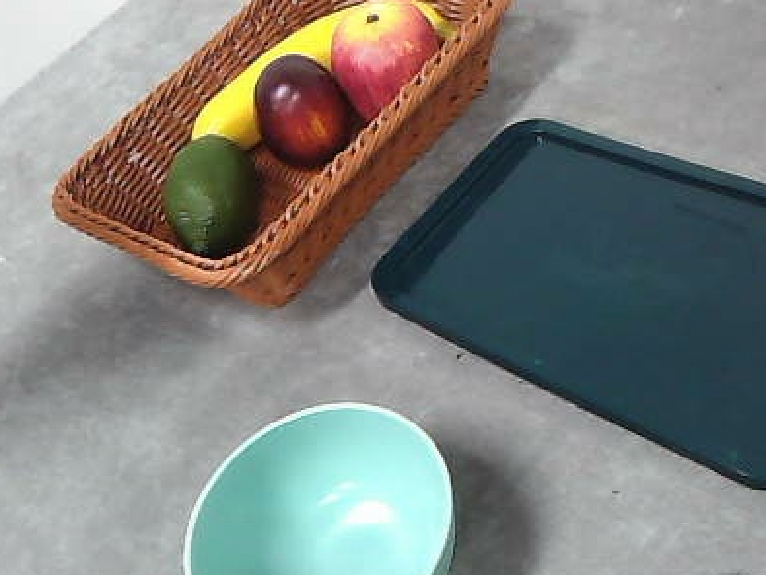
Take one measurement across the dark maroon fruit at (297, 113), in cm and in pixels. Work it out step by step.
Physical span: about 5.8 cm
Edges: (262, 135), (339, 90)
Apparent span = sqrt((339 - 262)^2 + (135 - 90)^2) = 89 px
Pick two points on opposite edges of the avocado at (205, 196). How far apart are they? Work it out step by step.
Physical span: about 5.8 cm
Edges: (162, 196), (257, 196)
Apparent span = 257 - 162 = 95 px
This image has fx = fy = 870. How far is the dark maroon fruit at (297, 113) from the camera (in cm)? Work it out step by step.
Depth = focal length * physical span / apparent span = 870 * 5.8 / 89 = 56.7 cm
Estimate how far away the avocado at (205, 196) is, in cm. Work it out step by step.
Depth = focal length * physical span / apparent span = 870 * 5.8 / 95 = 53.1 cm
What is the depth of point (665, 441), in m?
0.402
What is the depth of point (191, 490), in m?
0.471
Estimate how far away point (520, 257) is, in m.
0.497
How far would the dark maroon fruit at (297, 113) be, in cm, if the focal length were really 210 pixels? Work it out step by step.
Depth = focal length * physical span / apparent span = 210 * 5.8 / 89 = 13.7 cm
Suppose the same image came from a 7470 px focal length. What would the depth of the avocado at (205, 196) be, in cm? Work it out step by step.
Depth = focal length * physical span / apparent span = 7470 * 5.8 / 95 = 456.1 cm
